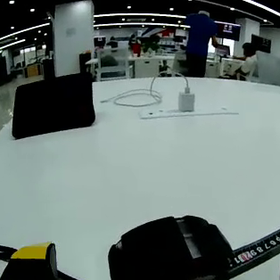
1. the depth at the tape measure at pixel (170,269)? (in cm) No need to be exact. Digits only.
8
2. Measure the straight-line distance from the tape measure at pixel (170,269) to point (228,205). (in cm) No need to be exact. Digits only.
17
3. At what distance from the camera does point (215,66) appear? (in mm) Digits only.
3413
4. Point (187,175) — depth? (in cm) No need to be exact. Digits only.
27
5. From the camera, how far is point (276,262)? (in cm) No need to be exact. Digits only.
13
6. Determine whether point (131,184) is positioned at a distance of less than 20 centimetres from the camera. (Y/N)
N
